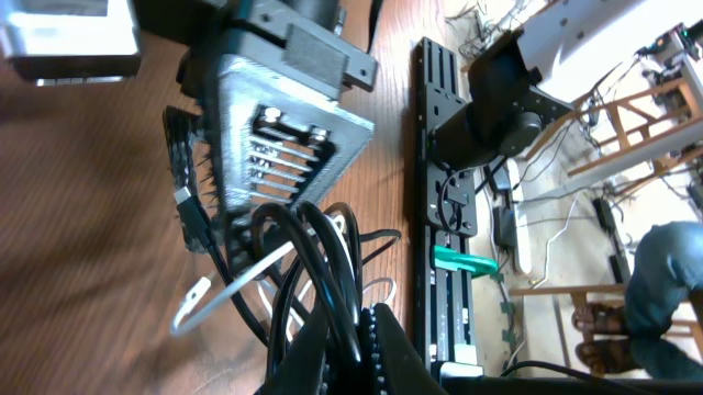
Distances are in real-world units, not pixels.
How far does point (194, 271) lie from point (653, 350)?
147.6cm

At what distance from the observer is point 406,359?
64 millimetres

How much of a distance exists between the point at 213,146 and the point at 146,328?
0.187 m

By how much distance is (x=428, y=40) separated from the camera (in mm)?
528

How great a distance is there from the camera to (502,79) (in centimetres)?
30.2

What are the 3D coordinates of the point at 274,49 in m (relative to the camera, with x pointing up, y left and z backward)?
(0.050, 0.027, -0.121)

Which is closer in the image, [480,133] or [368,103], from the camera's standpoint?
[480,133]

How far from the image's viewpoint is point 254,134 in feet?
0.412

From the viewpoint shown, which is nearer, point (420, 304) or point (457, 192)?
point (420, 304)

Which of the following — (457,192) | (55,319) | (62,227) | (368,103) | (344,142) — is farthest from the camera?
(368,103)

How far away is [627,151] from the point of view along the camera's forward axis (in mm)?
1803

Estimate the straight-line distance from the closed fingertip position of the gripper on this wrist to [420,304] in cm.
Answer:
26.3

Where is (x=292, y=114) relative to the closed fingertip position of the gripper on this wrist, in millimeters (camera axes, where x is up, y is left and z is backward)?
(63, 20, -30)

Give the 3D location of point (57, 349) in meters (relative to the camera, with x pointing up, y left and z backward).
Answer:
(-0.093, 0.181, -0.216)

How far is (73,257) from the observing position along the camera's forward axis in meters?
0.238

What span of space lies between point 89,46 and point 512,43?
0.294m

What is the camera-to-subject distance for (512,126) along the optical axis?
313 mm

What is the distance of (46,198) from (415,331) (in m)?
0.311

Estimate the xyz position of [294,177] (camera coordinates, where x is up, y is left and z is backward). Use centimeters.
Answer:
(0.8, 2.3, -14.1)

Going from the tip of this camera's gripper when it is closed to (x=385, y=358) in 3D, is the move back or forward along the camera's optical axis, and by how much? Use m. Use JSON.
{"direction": "back", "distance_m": 0.030}

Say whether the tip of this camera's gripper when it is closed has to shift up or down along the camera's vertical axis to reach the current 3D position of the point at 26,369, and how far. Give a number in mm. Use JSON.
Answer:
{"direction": "down", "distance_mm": 66}

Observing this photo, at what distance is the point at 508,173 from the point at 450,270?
6.102 ft

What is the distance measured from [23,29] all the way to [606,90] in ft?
12.215

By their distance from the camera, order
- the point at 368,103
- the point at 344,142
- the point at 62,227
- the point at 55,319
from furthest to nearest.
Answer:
the point at 368,103 > the point at 62,227 > the point at 55,319 > the point at 344,142

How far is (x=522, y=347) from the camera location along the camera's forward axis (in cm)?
155.8

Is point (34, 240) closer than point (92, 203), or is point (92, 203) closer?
point (34, 240)

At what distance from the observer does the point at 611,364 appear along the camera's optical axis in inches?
48.84
